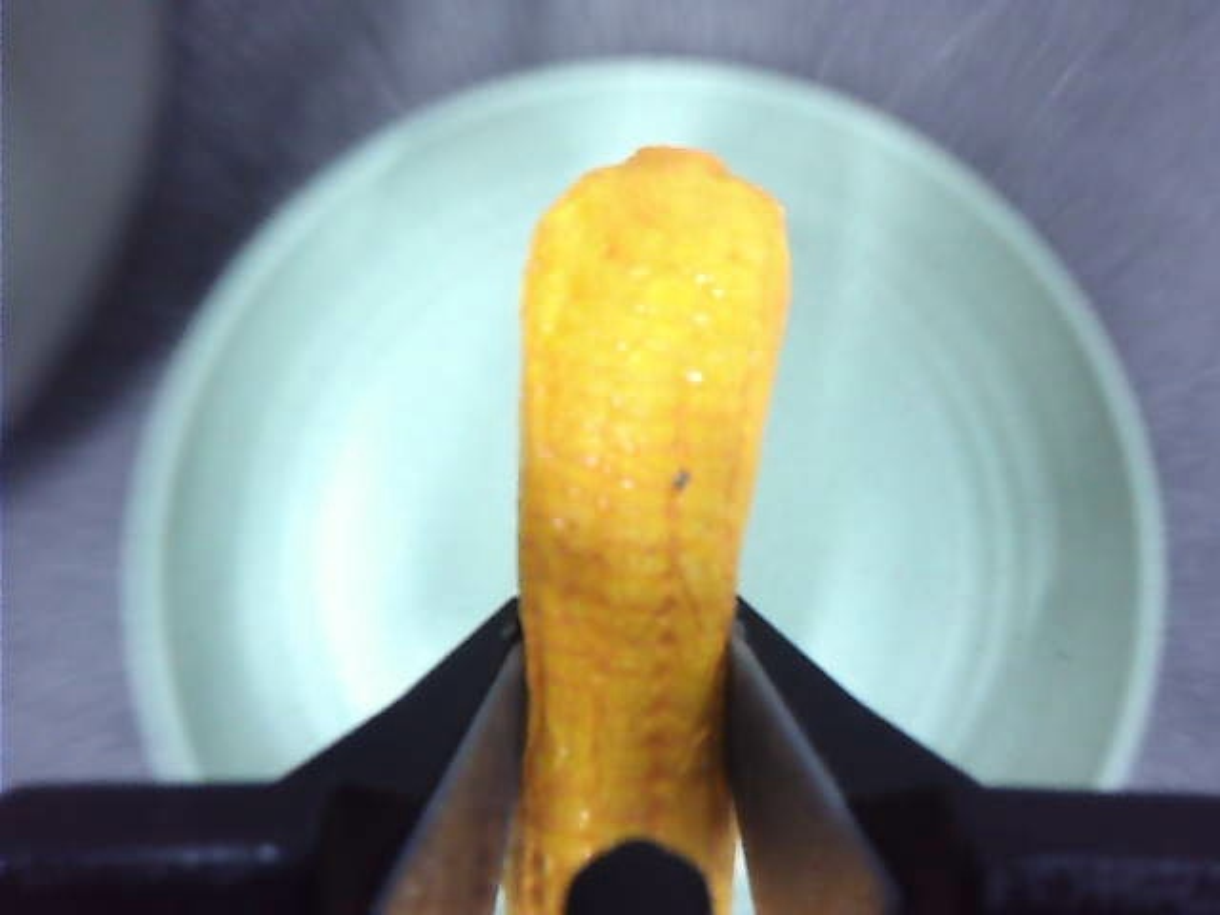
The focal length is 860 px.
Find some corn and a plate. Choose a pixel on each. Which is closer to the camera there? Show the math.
Corn: at (645, 477), depth ≈ 10.0 cm
Plate: at (954, 515), depth ≈ 19.8 cm
Depths: 10.0 < 19.8
Answer: corn
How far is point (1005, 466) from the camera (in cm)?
19.5
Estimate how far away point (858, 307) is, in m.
0.198
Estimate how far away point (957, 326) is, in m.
0.194
